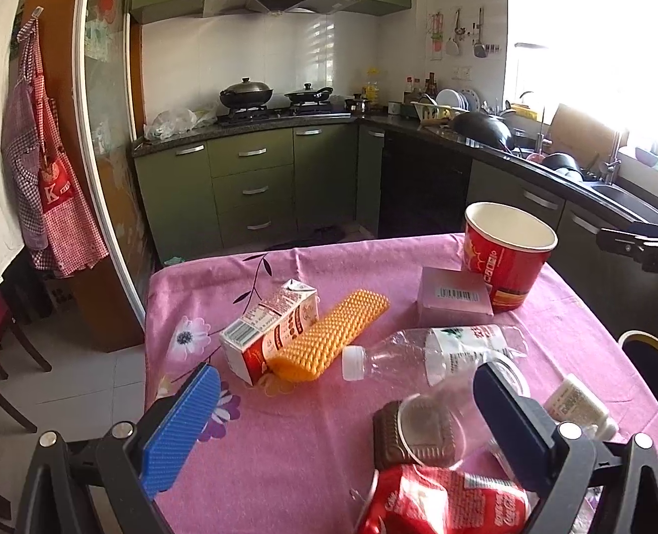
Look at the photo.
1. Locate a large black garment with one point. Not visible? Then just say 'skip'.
skip
2. Is there a red paper bucket in view? Write 1 for yes and 0 for no.
1
3. Find the orange textured roll. Give the pixel, then the depth in meters. Not visible? Then just say 'skip'.
(x=331, y=336), 0.275 metres
4. Has the pink box got more than 0.2 metres of space between it and the camera? Write 1 for yes and 0 for no. Not visible? Then just say 'skip'.
1
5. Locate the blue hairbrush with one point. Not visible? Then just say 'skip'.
skip
6. what depth is point (x=221, y=454) at
0.217 metres
7. What's the z-distance of the pink cloth near (x=274, y=453) from the camera? Not visible? Then just say 'skip'.
0.220 metres
